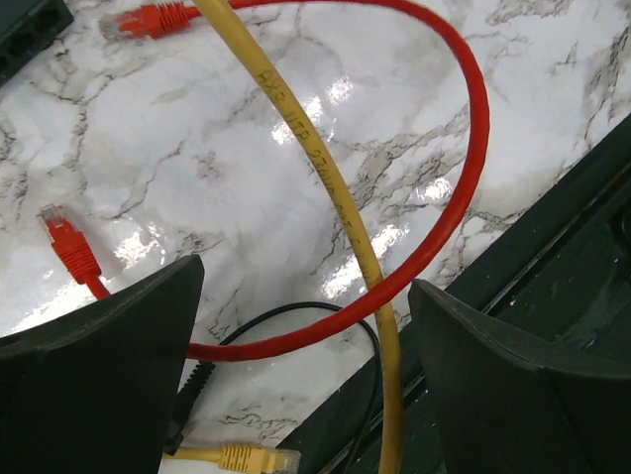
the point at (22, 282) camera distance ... 18 centimetres.
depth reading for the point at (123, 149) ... 20 centimetres.
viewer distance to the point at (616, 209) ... 27 centimetres.
